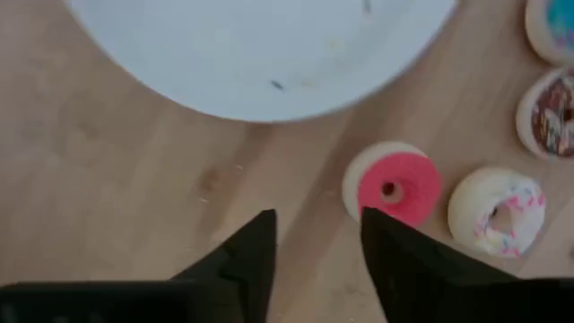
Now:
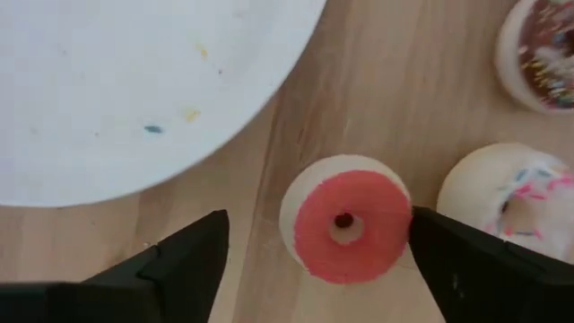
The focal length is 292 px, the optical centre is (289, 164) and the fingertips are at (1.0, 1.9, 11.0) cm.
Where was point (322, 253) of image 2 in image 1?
[373, 204]
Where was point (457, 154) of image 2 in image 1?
[472, 168]
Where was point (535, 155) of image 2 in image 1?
[525, 180]
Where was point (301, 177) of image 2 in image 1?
[368, 150]
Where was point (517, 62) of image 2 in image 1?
[531, 116]
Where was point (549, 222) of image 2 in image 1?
[522, 227]
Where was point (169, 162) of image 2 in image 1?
[282, 112]
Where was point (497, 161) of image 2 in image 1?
[499, 176]
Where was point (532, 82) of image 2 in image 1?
[537, 132]
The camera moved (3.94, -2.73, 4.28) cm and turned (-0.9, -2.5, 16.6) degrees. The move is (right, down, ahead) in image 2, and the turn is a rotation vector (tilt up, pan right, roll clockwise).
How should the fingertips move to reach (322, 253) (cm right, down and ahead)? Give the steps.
Match in image 1: (373, 204)
Lens distortion: small
Corrected for the turn = (373, 204) rotated by (0.9, 2.5, -16.6) degrees = (394, 172)
Parallax in y = 172 - 253 = -81 px
Pixels from centre = 172 - 164 = 8 px
Depth = (focal length * move down - pixels from centre * move ahead) / parallax = (292 * (-2.73) - 8 * 4.28) / (-81) = (-797.16 - 34.24) / (-81) = -831.4 / (-81) = 10.3 cm
Right of the camera = (x - centre x) * depth / focal length = (322 - 289) * 10.3 / 292 = 1.2 cm
Down from the camera = (y - centre y) * depth / focal length = (253 - 164) * 10.3 / 292 = 3.1 cm
From the fingertips = (right, down, depth) - fingertips = (1.2, 3.1, 10.3) - (1.0, 1.9, 11.0) = (0.2, 1.2, -0.7) cm
Between the fingers? yes
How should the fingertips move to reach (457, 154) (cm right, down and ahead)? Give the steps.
Match in image 1: (472, 168)
Lens distortion: small
Corrected for the turn = (472, 168) rotated by (0.9, 2.5, -16.6) degrees = (483, 108)
Parallax in y = 108 - 154 = -46 px
Pixels from centre = 108 - 164 = -56 px
Depth = (focal length * move down - pixels from centre * move ahead) / parallax = (292 * (-2.73) - (-56) * 4.28) / (-46) = (-797.16 - (-239.68)) / (-46) = -557.48 / (-46) = 12.1 cm
Right of the camera = (x - centre x) * depth / focal length = (457 - 289) * 12.1 / 292 = 7.0 cm
Down from the camera = (y - centre y) * depth / focal length = (154 - 164) * 12.1 / 292 = -0.4 cm
From the fingertips = (right, down, depth) - fingertips = (7.0, -0.4, 12.1) - (1.0, 1.9, 11.0) = (6.0, -2.3, 1.1) cm
Between the fingers? no
